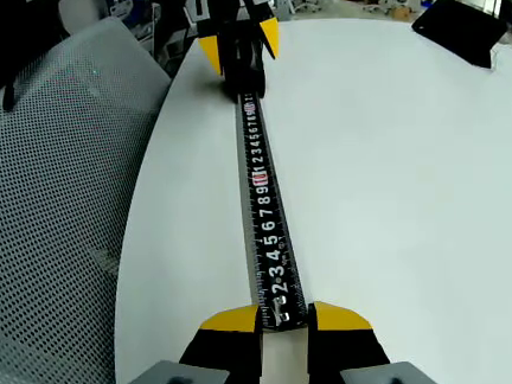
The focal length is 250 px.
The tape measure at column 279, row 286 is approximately 1 inch in width.
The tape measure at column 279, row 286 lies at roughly 5 inches from the camera.
